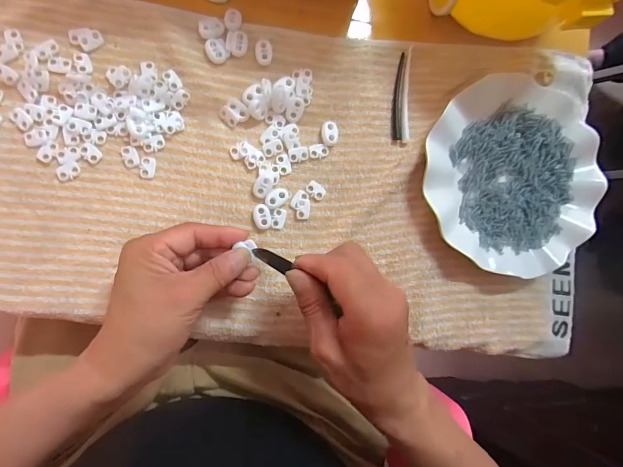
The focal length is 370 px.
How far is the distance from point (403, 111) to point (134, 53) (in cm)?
24.9

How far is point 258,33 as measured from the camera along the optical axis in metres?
0.328

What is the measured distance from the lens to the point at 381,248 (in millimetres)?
357

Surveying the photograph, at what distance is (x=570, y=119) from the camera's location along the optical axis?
1.269 ft

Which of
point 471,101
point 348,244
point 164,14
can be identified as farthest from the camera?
point 471,101

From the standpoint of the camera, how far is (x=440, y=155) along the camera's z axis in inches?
14.20

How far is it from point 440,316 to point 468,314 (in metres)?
0.028

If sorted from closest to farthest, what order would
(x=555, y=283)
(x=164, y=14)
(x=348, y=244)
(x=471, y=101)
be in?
1. (x=348, y=244)
2. (x=164, y=14)
3. (x=471, y=101)
4. (x=555, y=283)

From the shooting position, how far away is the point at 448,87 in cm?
38.0

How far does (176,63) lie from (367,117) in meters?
0.180

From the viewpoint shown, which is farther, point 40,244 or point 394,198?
point 394,198

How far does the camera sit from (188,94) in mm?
314

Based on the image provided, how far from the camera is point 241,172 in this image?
0.326 metres

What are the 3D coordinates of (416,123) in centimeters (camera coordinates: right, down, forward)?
(10.1, -10.7, 36.9)

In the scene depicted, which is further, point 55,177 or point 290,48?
point 290,48

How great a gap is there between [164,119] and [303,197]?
0.138 m

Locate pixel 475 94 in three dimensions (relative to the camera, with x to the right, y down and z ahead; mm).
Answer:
(152, -131, 363)

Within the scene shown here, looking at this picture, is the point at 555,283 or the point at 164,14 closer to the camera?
the point at 164,14

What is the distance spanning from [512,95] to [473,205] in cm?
11.1

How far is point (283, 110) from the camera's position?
1.086ft

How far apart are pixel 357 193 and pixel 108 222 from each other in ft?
0.727

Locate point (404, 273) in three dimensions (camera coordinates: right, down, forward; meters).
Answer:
(0.087, 0.038, 0.361)

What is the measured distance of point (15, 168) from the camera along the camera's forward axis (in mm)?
281
